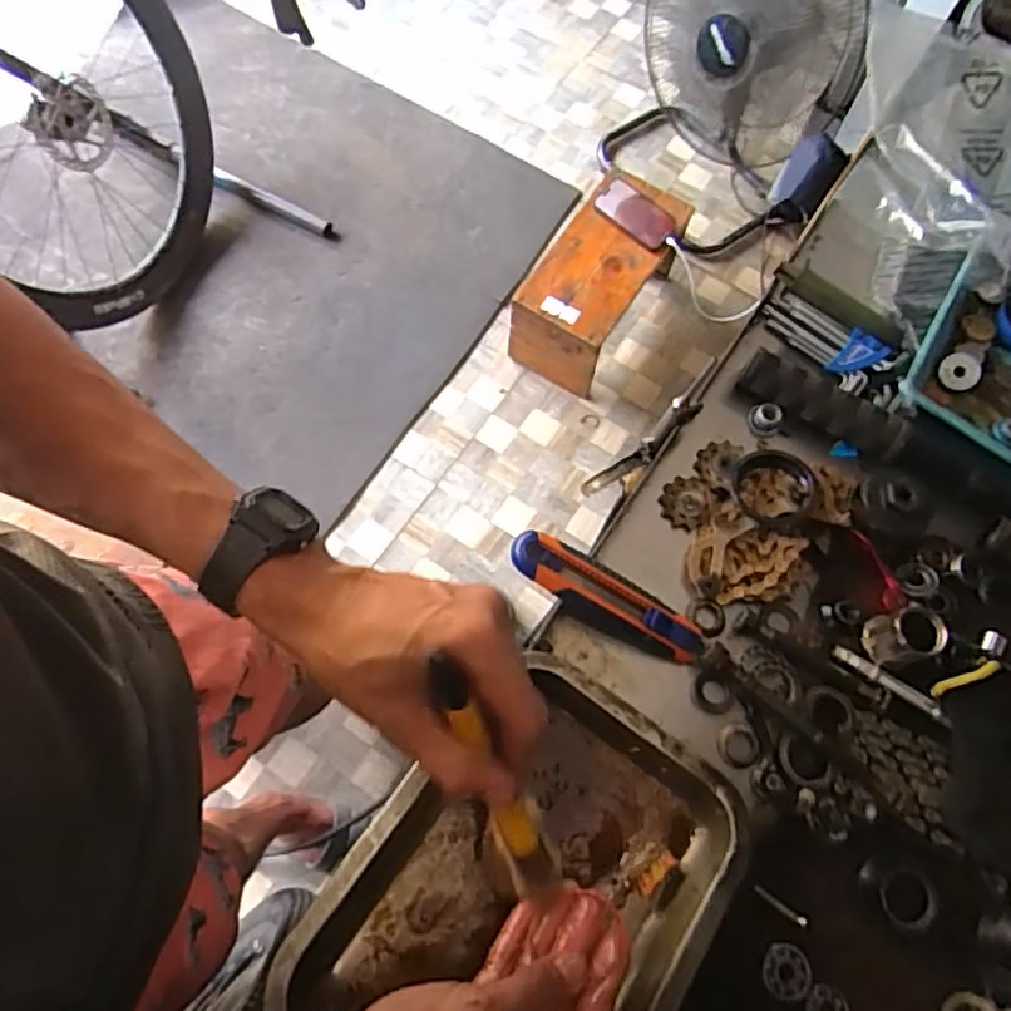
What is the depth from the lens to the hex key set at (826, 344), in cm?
58.7
